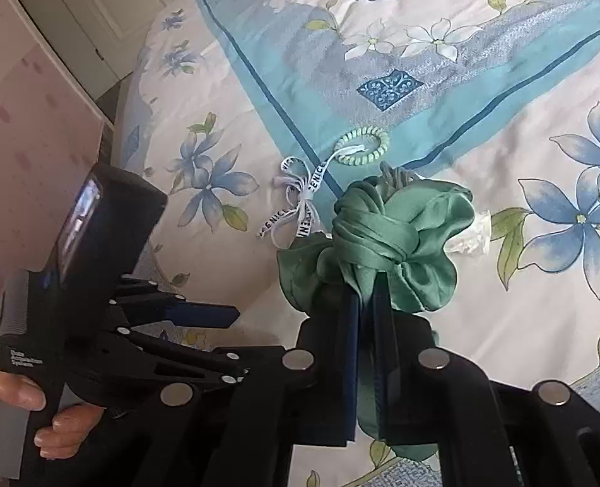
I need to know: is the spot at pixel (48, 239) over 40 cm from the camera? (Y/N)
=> Y
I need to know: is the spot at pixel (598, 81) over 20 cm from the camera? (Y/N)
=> Y
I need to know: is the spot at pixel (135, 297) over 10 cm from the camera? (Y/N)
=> Y
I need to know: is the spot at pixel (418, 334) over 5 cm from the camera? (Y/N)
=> Y
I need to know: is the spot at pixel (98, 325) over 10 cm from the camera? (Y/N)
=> Y
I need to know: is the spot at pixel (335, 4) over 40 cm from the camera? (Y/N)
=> Y
